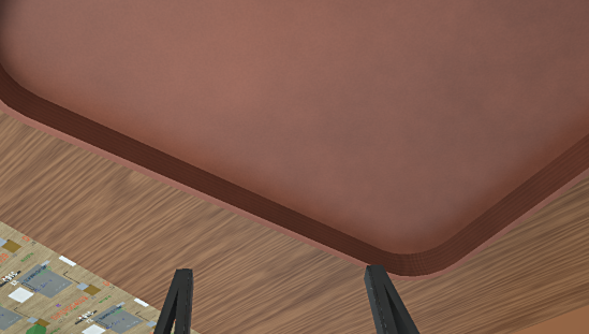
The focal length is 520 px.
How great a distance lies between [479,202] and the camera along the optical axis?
25.1 centimetres

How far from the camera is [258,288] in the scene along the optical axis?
0.956ft

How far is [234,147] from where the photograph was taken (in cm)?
22.0

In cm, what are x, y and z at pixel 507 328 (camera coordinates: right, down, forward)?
(13.0, 9.9, 33.1)

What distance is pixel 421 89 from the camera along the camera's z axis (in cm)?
20.7

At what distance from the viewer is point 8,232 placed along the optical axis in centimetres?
149.2

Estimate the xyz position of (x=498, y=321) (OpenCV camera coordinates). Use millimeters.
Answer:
(122, 93, 325)

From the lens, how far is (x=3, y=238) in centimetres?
150.9

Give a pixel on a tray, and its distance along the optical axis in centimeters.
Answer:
[329,64], 19.7 centimeters

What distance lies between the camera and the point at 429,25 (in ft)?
0.621

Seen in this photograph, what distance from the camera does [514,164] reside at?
9.31 inches
